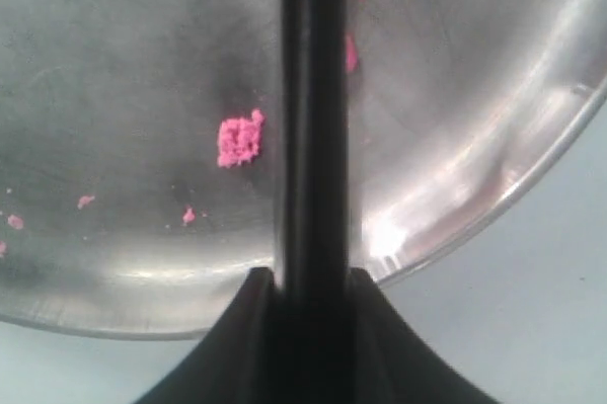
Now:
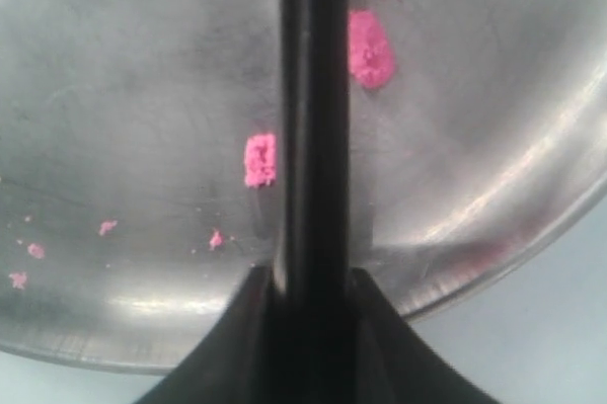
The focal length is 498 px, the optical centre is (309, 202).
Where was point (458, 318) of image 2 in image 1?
[412, 296]
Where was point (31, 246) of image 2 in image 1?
[11, 217]
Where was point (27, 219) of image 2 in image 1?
[8, 191]
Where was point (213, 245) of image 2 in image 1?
[186, 221]
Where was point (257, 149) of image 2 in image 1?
[230, 131]
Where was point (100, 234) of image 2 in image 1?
[79, 208]
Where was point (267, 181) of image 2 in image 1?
[238, 162]
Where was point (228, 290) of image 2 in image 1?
[201, 264]
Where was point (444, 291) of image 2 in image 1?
[399, 269]
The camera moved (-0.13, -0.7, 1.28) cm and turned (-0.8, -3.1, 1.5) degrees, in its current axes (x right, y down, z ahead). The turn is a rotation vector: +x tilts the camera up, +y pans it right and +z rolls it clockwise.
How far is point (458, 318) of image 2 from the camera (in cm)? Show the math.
Match in image 1: (412, 296)
Lens distortion: small
Without the rotation = (412, 296) rotated by (0.8, 3.1, -1.5) degrees = (443, 287)
Shift in y = 287 − 318 = -31 px
Pixels from centre = 287 − 202 = 85 px
Depth = (focal length × move down − pixels from centre × move ahead) / shift = (498 × (-0.7) − 85 × 1.28) / (-31) = (-348.6 − 108.8) / (-31) = -457.4 / (-31) = 14.8 cm
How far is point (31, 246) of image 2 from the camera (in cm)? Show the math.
Match in image 1: (11, 217)
Lens distortion: small
Without the rotation = (11, 217) rotated by (0.8, 3.1, -1.5) degrees = (47, 217)
Shift in y = 217 − 246 = -29 px
Pixels from centre = 217 − 202 = 15 px
Depth = (focal length × move down − pixels from centre × move ahead) / shift = (498 × (-0.7) − 15 × 1.28) / (-29) = (-348.6 − 19.2) / (-29) = -367.8 / (-29) = 12.7 cm
